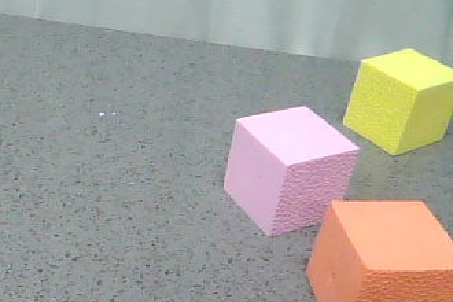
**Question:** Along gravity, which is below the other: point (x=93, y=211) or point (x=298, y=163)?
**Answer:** Point (x=93, y=211).

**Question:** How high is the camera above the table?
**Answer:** About 11.2 in.

